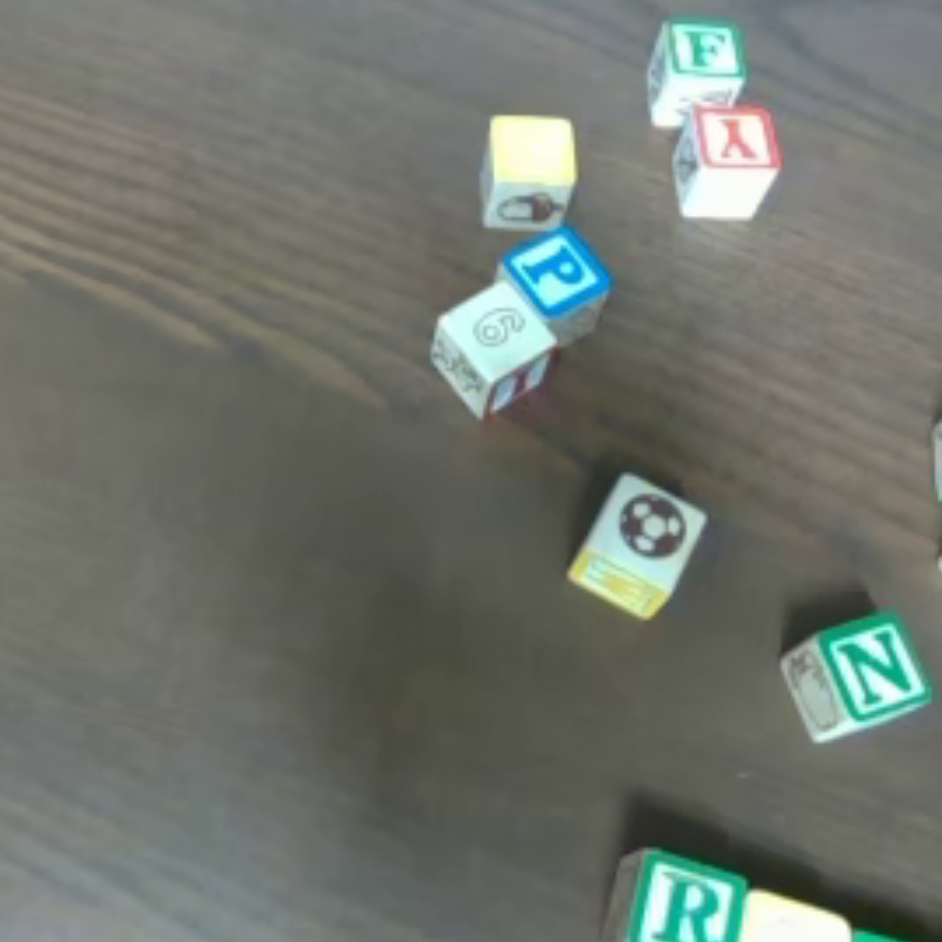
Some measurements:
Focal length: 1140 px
Looking at the gripper camera image, is the pale wooden cube at <649, 527> narrower than 6 centimetres?
(A) Yes (B) No
Answer:
A
Centring the pale wooden cube at <649, 527> horizontally in the frame: does it need to travel right or left?
(A) right (B) left
Answer:
B
From the pale wooden cube at <649, 527> to the pale block at <534, 141>: what is the 3D move in camera-relative left/right, up/down and forward/back?
(A) 3 centimetres left / 14 centimetres down / 6 centimetres forward (B) 3 centimetres right / 14 centimetres up / 6 centimetres forward (C) 3 centimetres right / 14 centimetres down / 6 centimetres forward (D) 3 centimetres left / 14 centimetres up / 6 centimetres forward
Answer:
D
